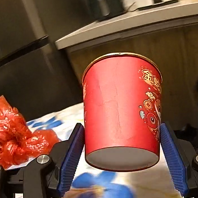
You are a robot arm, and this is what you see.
<question>Tell me if the red paper cup at column 122, row 113 is wider than 10 cm. Yes or no?</question>
<answer>no</answer>
<question>distance camera the red paper cup at column 122, row 113
Round it.</question>
<answer>The red paper cup at column 122, row 113 lies at roughly 11 cm from the camera.</answer>
